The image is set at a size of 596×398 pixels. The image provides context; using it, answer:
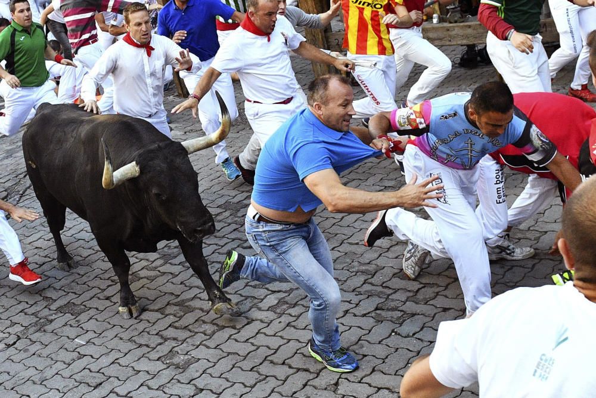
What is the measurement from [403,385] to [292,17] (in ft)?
22.3

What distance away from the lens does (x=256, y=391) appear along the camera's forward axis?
4.88m

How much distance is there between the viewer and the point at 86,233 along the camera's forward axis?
7.97m

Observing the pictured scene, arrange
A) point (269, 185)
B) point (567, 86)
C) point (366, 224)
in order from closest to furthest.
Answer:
point (269, 185)
point (366, 224)
point (567, 86)

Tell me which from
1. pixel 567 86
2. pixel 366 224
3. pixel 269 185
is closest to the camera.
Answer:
pixel 269 185

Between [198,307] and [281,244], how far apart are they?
173 cm

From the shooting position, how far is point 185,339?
5.68 metres

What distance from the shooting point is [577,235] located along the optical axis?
1876 mm

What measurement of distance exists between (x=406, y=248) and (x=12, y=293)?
379cm

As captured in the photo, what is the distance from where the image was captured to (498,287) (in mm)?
5602

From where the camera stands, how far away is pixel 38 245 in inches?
313

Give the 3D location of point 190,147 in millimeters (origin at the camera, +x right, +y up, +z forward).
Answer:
(-890, 424, 6020)

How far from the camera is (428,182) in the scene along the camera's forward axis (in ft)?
12.6

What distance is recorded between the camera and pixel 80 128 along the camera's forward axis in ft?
21.9

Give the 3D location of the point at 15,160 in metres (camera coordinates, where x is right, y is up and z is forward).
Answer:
(-4.17, 0.56, 10.76)

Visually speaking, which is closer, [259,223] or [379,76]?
[259,223]

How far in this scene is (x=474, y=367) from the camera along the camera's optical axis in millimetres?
2039

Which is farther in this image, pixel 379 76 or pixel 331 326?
pixel 379 76

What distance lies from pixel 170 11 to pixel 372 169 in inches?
123

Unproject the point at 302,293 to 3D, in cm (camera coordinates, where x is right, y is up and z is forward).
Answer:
(4, -79, 603)

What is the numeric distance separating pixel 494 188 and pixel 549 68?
10.3ft

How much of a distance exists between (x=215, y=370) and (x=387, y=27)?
175 inches

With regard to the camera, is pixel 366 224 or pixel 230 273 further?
pixel 366 224
